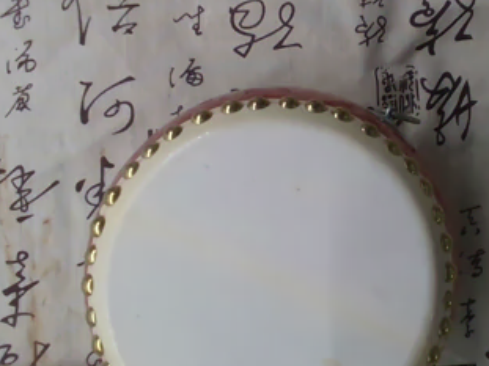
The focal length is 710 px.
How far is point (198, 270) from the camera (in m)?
0.295
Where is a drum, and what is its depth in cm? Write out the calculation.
Pixel: (271, 272)
Edges: (88, 247), (453, 247)
Size in pixels = 453 - 88 = 365 px
True size ≈ 15.6 cm
Depth = focal length × true size / size in pixels = 710 × 15.6 / 365 = 30.3 cm
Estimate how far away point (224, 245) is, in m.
0.295
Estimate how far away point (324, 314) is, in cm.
29.7
